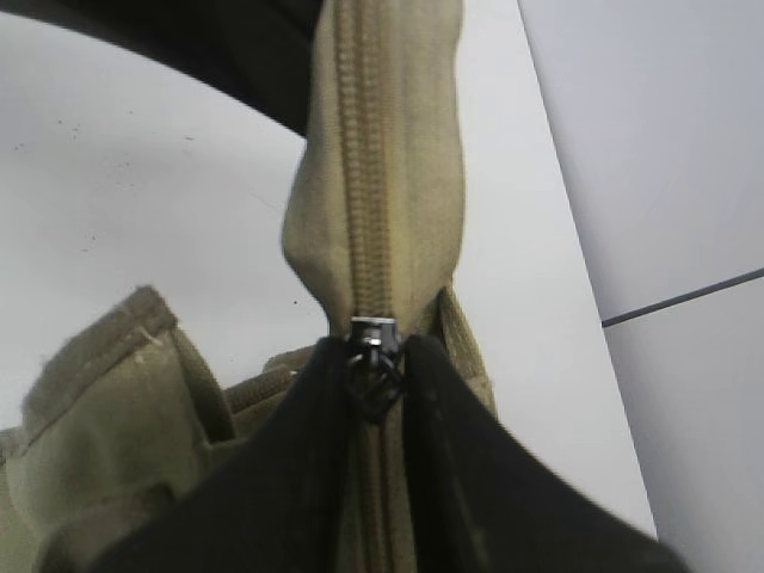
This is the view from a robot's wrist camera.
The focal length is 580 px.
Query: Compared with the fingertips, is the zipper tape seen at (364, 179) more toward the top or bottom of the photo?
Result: Top.
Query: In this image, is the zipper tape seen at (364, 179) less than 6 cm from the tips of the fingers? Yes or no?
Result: Yes.
